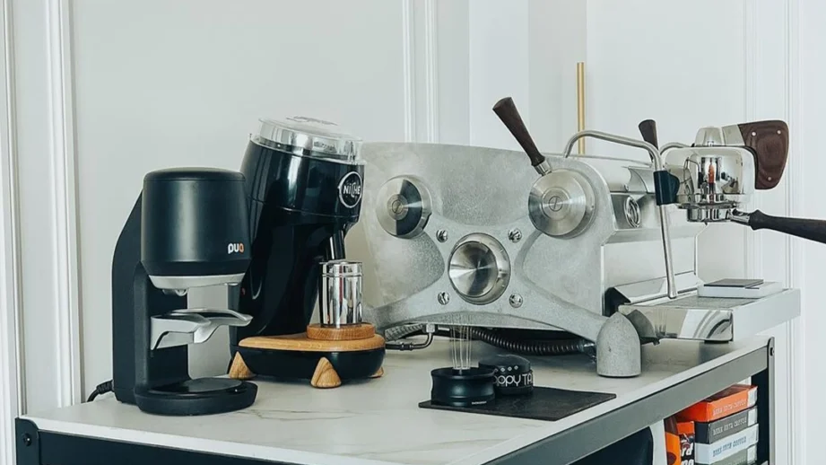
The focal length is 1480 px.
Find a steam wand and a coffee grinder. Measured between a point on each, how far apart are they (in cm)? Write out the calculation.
Steam wand: pixel (659, 191), depth ≈ 178.5 cm
Coffee grinder: pixel (303, 258), depth ≈ 177.8 cm
Difference in the image plane ≈ 43.6 cm
Depth difference = 178.5 − 177.8 = 0.7 cm
Total distance = √(difference in the image plane² + depth difference²) = √(43.6² + 0.7²) = 43.6 cm
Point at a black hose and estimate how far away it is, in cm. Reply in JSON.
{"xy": [529, 344], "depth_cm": 193.0}
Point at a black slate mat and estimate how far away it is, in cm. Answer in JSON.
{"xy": [534, 405], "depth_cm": 157.2}
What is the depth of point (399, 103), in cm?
235.4
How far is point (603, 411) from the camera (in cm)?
158.1
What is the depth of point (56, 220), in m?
1.707
